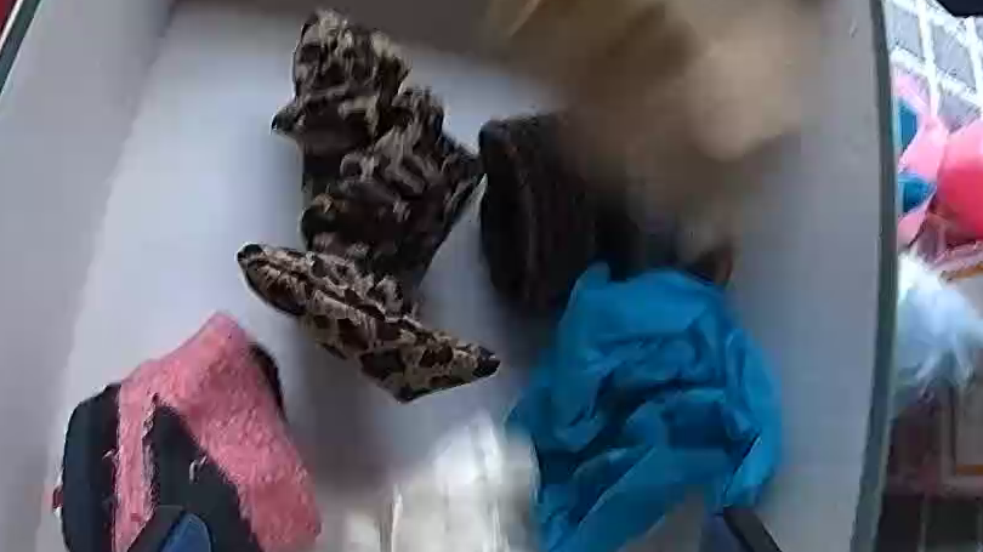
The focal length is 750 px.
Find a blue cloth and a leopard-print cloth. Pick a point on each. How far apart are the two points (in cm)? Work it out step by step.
Blue cloth: pixel (649, 405), depth ≈ 18.4 cm
Leopard-print cloth: pixel (352, 312), depth ≈ 15.9 cm
Gap across the image ≈ 7.5 cm
Depth gap = 18.4 − 15.9 = 2.5 cm
Straight-line distance = √(gap across the image² + depth gap²) = √(7.5² + 2.5²) = 7.9 cm
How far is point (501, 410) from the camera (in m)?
0.226
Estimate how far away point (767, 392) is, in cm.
18.2
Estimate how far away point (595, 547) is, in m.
0.190
